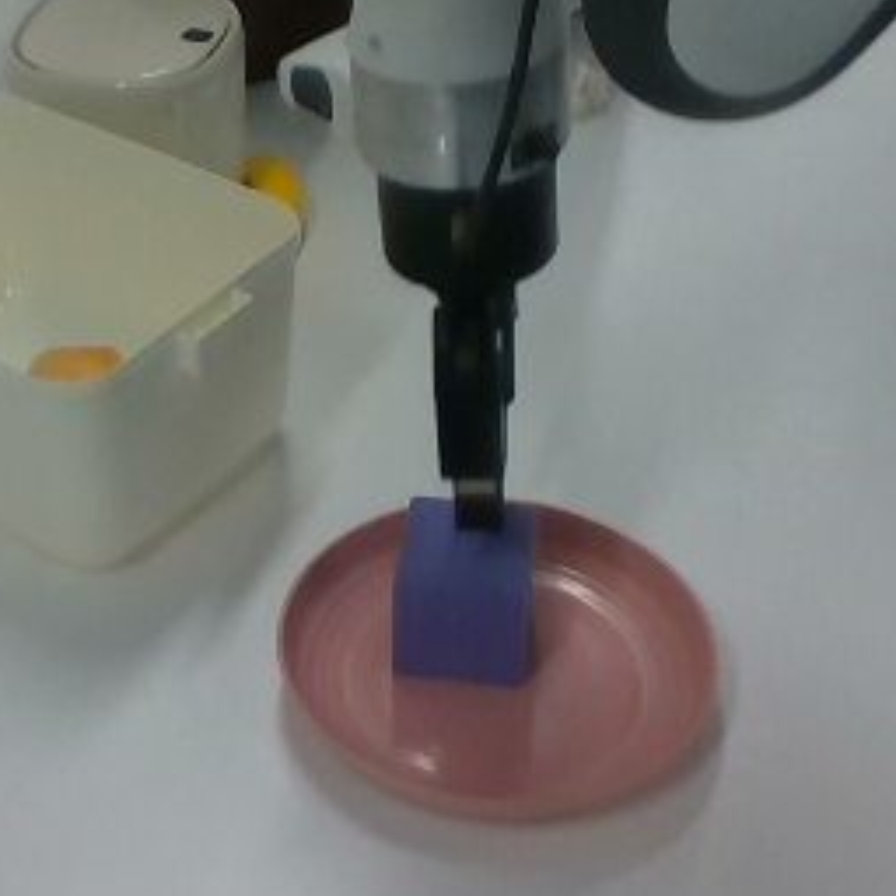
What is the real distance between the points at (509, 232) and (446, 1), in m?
0.110
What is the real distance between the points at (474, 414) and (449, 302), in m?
0.048
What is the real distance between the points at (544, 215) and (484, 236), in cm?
2.9
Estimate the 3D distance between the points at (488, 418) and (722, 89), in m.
0.195
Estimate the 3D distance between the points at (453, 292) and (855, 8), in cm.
21.9
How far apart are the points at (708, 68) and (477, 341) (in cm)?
19.7
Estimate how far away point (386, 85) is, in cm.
83.2
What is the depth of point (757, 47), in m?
0.715
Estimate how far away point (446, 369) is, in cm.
86.6
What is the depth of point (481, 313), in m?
0.884
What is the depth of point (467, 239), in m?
0.865
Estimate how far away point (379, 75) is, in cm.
83.2
